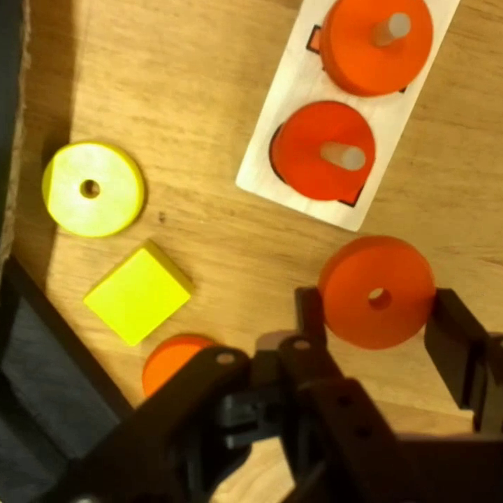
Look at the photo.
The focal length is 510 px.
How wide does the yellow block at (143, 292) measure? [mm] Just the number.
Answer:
35
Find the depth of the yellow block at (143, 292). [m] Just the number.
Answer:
0.203
